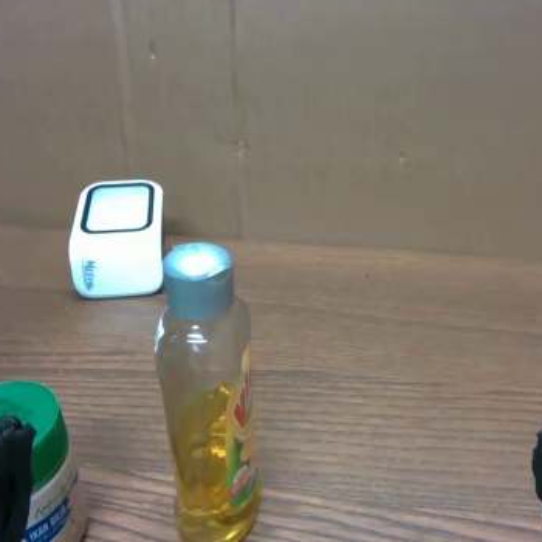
(1) How far forward until the jaws are level with the green-lidded jar at (24,400)? Give it in cm.
Solution: ~12.8 cm.
(2) How far forward until the jaws are level with the yellow bottle at (202,333)? Give it in cm.
Solution: ~11.9 cm.
(3) What's the left-right separation from the fingertips to the yellow bottle at (202,333)? Give it in cm.
Solution: 4.3 cm to the left.
(4) Lateral offset direction of the green-lidded jar at (24,400) relative to the TCP: left or right?
Solution: Left.
